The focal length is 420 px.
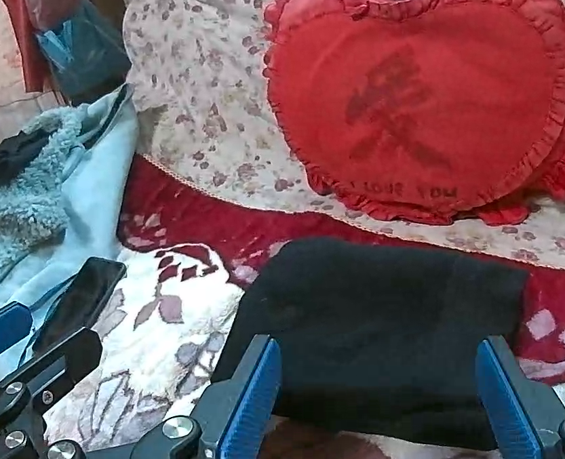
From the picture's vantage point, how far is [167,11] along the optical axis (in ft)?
2.567

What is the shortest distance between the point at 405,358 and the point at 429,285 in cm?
6.0

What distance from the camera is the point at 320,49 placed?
0.447m

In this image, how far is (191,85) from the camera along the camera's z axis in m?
0.755

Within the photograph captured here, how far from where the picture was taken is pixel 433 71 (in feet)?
1.248

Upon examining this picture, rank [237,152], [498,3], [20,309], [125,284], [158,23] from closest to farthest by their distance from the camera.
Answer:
[20,309], [498,3], [125,284], [237,152], [158,23]

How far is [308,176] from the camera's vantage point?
59.7cm

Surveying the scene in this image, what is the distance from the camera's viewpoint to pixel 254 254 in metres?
0.444

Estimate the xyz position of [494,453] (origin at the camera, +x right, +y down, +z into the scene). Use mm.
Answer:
(130, 147, 217)

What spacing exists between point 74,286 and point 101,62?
30.06 inches

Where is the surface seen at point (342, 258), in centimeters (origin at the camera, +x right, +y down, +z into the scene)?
(4.5, 2.2, 31.7)

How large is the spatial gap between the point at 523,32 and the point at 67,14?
101.6 cm

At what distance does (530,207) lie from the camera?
44.4cm

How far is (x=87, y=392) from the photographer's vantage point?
1.260 ft

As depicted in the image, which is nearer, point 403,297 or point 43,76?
point 403,297

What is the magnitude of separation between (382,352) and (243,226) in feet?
0.996

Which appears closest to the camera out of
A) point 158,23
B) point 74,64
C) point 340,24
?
point 340,24

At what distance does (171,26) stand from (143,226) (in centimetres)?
44.9

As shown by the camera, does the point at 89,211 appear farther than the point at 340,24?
Yes

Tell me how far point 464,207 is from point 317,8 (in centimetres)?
29.0

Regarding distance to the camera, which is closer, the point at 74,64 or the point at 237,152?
the point at 237,152

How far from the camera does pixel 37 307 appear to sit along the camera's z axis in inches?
19.00

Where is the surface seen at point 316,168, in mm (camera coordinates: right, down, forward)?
(43, -79, 537)
